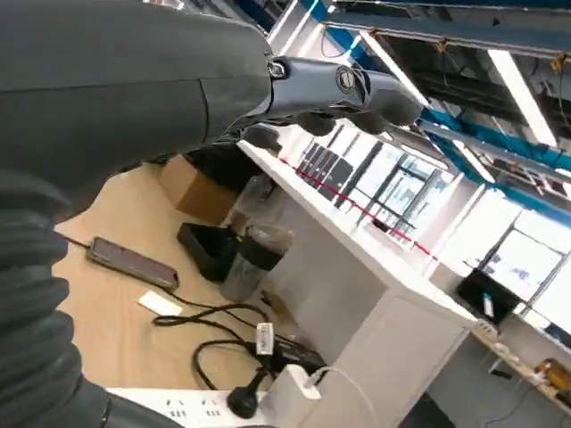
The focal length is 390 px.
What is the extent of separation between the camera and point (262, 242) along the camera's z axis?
2.375 ft

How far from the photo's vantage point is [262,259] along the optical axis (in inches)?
28.64

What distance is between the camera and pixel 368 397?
1.689 ft

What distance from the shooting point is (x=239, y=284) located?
753mm
